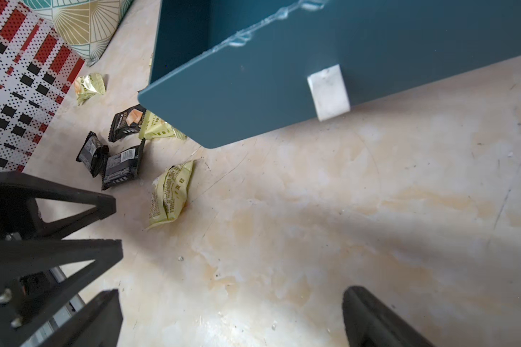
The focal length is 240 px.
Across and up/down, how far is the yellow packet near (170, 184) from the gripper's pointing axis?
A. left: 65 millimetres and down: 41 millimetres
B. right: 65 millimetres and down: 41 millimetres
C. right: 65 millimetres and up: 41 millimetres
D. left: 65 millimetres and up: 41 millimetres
A
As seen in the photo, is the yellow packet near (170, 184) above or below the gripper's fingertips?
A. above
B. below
A
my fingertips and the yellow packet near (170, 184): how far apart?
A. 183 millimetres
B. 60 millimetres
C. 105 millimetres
A
